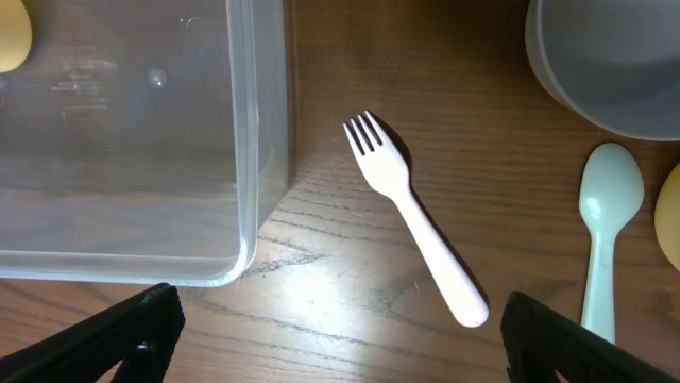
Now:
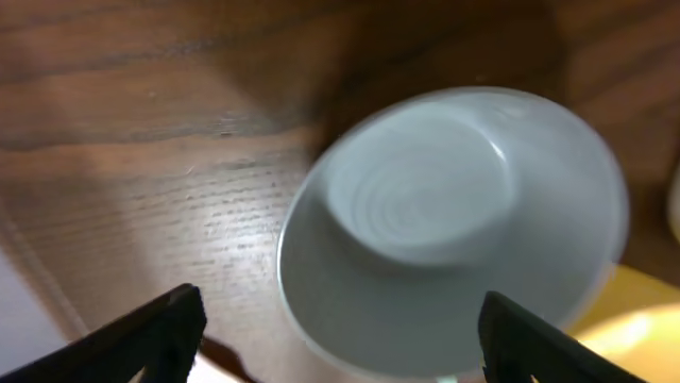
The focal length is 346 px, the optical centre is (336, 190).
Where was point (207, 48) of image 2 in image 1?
out of view
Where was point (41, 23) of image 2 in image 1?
out of view
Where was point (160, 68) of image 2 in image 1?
out of view
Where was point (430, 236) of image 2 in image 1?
[625, 58]
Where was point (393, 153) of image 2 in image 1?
out of view
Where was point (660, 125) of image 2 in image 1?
out of view
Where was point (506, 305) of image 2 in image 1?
on the gripper
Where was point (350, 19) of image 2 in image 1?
out of view
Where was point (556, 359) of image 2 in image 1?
on the gripper
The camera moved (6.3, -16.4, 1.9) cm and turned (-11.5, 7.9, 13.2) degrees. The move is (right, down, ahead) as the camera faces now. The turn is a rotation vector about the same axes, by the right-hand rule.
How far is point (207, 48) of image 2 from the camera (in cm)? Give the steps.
In image 1: out of view, so can't triangulate
Depth by eye ≈ 12.5 cm
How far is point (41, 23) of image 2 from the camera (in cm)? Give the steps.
In image 1: out of view, so can't triangulate
Depth by eye ≈ 11.8 cm
